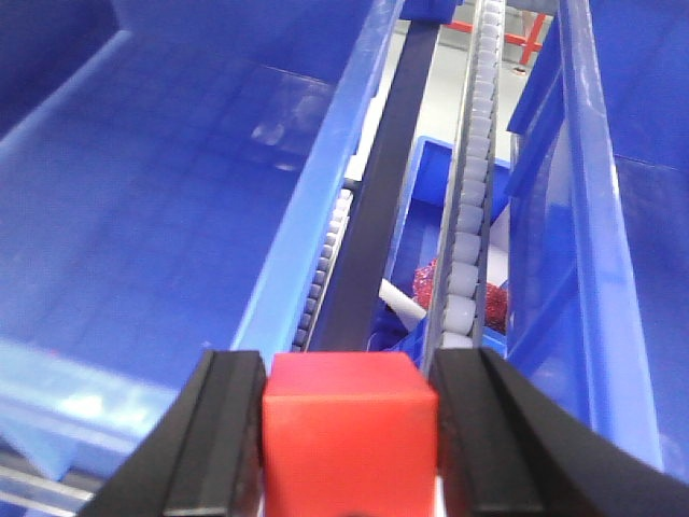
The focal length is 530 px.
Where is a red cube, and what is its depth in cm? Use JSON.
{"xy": [350, 417], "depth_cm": 9.6}
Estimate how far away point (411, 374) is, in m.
0.106
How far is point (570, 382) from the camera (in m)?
0.272
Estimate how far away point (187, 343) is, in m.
0.374
